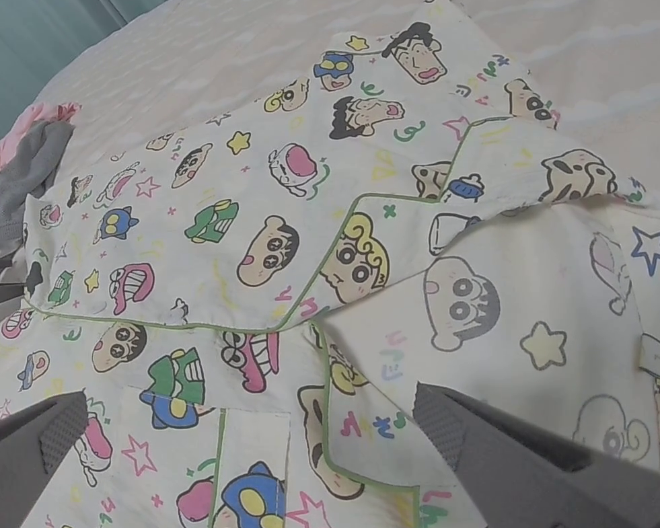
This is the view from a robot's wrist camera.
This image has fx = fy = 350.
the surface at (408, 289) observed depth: 19.4 cm
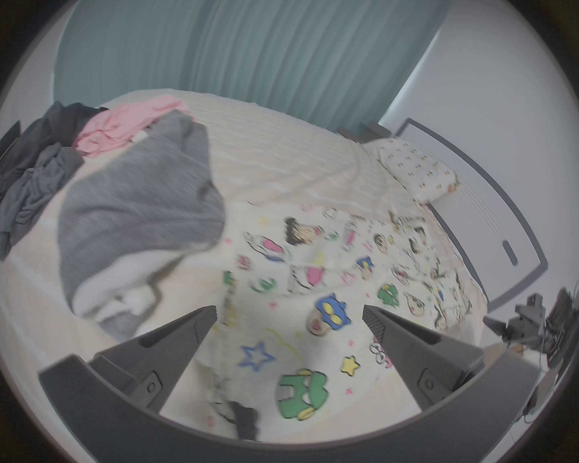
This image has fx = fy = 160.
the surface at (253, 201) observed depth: 23.0 cm
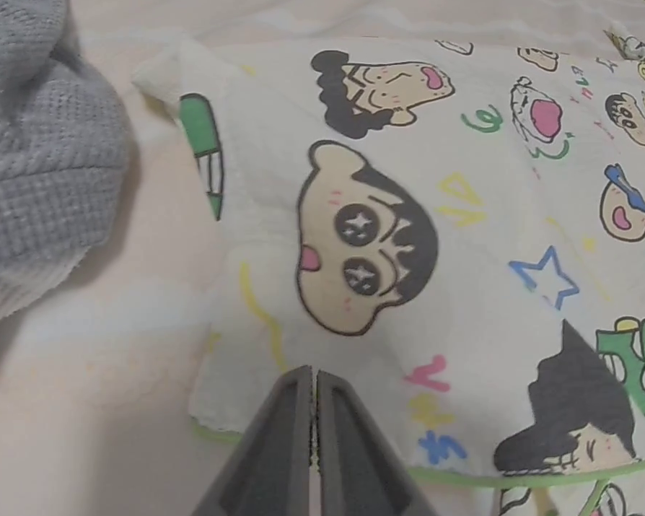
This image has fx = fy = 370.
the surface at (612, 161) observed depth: 16.7 cm
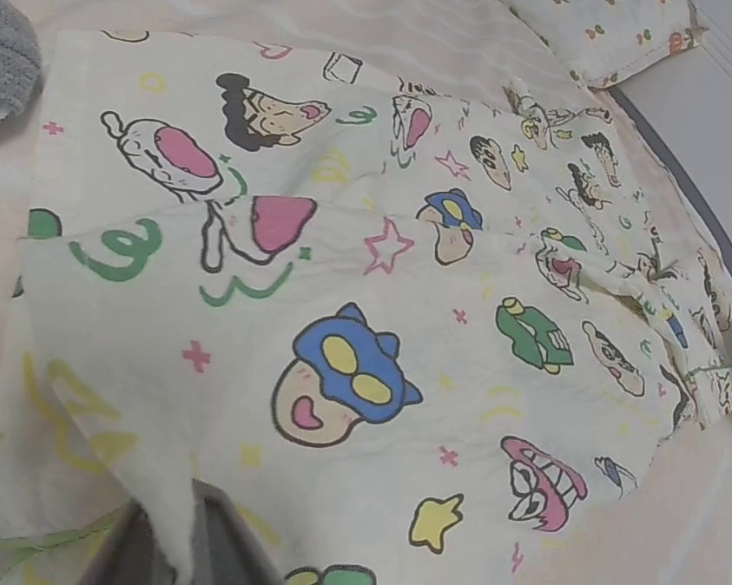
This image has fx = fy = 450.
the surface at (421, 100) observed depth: 28.3 cm
